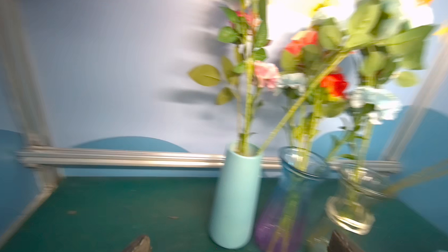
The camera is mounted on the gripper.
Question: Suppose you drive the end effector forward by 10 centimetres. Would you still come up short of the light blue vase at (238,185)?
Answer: yes

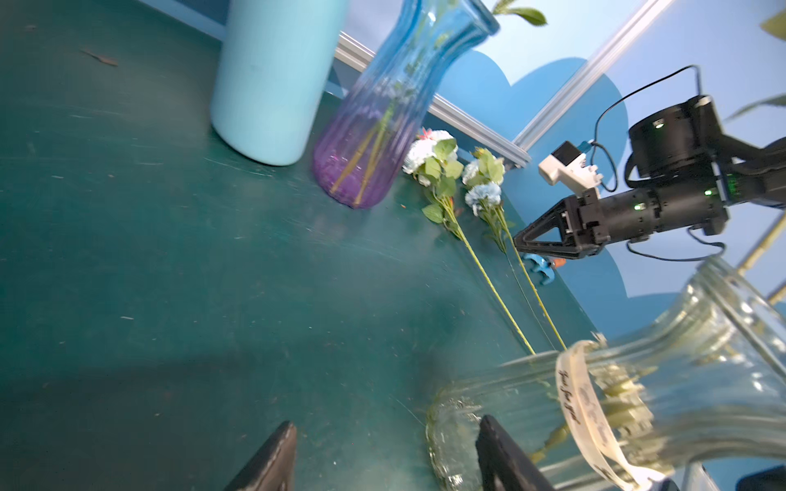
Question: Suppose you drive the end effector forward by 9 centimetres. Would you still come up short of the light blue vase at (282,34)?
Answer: yes

